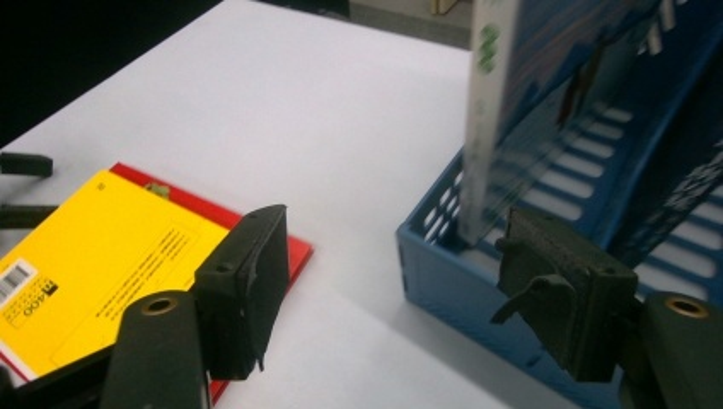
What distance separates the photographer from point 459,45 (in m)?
1.508

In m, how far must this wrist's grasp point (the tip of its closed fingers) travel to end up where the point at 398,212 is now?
0.189

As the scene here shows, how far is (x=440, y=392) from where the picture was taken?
0.723 ft

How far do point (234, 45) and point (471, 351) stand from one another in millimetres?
467

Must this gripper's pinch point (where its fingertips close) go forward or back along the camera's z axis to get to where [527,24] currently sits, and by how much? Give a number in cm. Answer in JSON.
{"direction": "forward", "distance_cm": 3.6}

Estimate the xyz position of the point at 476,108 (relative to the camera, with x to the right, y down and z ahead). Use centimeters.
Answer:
(5.6, -4.7, 17.8)

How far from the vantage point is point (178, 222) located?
0.953ft

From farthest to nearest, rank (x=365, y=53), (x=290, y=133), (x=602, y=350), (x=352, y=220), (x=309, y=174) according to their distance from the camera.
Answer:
1. (x=365, y=53)
2. (x=290, y=133)
3. (x=309, y=174)
4. (x=352, y=220)
5. (x=602, y=350)

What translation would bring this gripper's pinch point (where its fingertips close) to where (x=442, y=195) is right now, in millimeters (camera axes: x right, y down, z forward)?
(38, -14, 101)

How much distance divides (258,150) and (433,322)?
235 mm

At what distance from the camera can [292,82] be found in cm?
42.4

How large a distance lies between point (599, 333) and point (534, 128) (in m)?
0.178

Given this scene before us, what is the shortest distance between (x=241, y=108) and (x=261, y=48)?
0.114 metres

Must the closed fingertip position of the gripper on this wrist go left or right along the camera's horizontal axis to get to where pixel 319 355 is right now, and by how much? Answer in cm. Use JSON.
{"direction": "left", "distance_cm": 3.6}

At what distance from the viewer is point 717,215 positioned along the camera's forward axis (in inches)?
9.98

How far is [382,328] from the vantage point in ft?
0.813

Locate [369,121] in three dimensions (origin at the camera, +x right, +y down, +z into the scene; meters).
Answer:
(0.009, -0.083, 0.365)

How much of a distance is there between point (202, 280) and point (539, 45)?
0.570 ft

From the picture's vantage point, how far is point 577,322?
0.072 m

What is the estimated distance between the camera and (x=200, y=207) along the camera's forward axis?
32.1 centimetres

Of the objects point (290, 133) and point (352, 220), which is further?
point (290, 133)

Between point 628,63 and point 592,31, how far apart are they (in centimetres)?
11.6

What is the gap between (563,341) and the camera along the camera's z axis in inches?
2.96

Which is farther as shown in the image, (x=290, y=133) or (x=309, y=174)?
(x=290, y=133)

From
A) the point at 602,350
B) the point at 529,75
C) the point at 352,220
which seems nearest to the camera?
the point at 602,350

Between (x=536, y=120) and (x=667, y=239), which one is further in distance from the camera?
(x=667, y=239)

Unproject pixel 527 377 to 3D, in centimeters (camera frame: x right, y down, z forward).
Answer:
(9.9, 10.2, 21.7)
